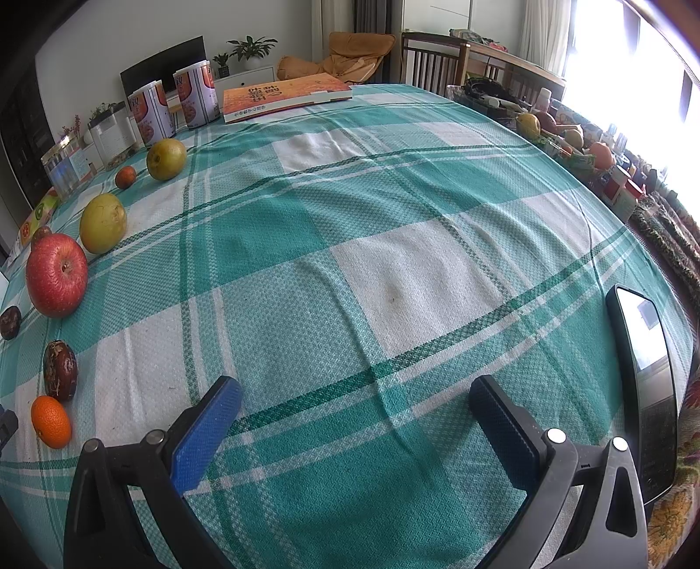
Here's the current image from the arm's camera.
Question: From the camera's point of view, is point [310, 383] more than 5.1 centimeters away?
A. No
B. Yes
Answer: B

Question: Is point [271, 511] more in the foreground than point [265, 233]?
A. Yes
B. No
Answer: A

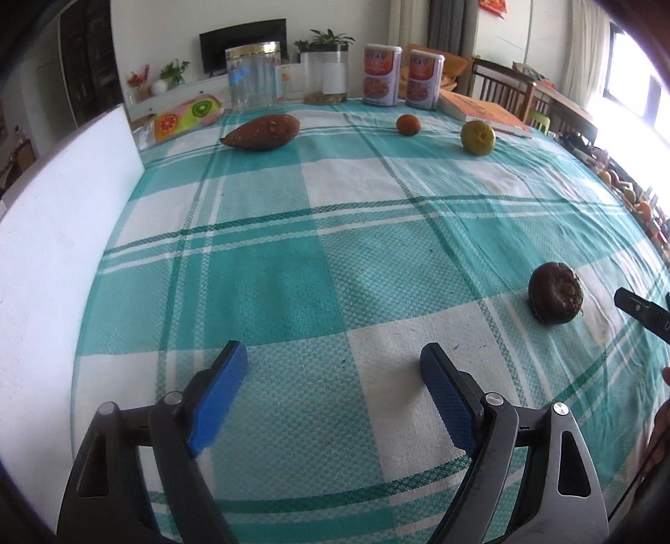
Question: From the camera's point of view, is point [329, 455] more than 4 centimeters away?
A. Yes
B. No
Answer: A

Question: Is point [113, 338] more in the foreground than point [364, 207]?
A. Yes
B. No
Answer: A

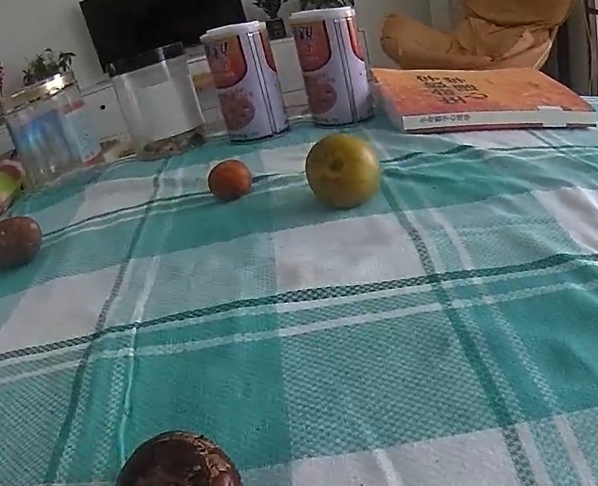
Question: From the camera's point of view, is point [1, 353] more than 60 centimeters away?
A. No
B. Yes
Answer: A

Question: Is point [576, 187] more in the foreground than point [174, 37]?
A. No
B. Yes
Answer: B

